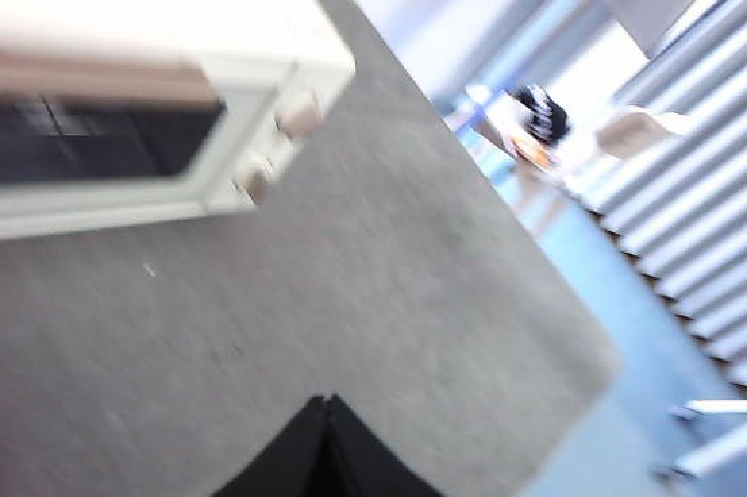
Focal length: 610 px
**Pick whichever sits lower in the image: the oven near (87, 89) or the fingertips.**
the fingertips

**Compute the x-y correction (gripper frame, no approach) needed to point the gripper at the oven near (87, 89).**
left: 0.124 meters and up: 0.058 meters

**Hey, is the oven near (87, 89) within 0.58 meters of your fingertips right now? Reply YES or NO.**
YES

